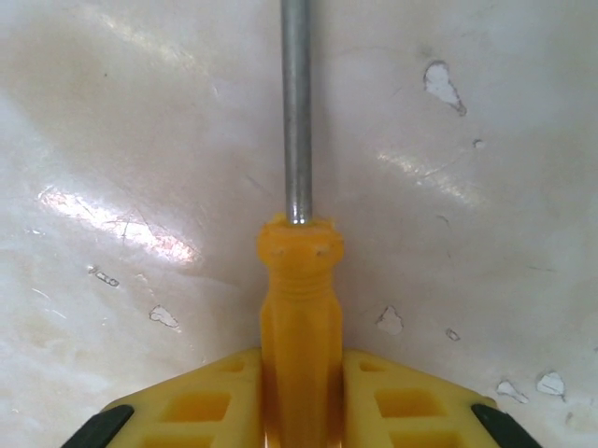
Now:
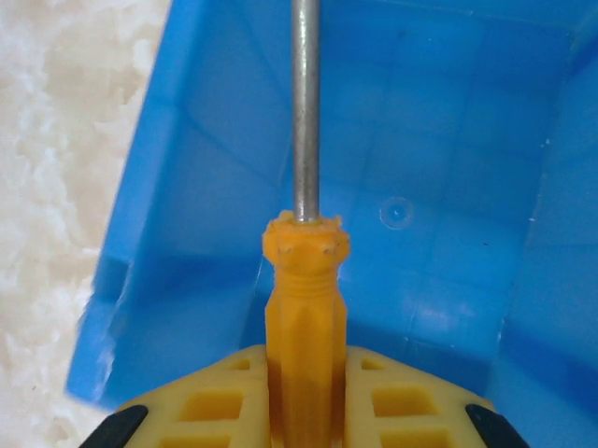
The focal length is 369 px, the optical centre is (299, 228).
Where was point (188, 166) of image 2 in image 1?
moved
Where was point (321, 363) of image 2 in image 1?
moved
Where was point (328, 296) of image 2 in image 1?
moved
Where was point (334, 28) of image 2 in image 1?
out of view
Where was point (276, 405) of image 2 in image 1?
on the gripper
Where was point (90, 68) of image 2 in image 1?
out of view
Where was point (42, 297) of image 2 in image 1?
out of view
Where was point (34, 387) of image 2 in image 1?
out of view
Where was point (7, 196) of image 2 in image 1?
out of view
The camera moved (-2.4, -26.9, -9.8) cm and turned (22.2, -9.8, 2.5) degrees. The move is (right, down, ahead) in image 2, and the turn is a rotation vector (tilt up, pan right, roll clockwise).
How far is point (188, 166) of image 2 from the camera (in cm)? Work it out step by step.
In image 1: it moved, so can't triangulate
Depth ≈ 10.6 cm
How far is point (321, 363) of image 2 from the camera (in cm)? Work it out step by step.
In image 1: it moved, so can't triangulate
Depth ≈ 7.5 cm
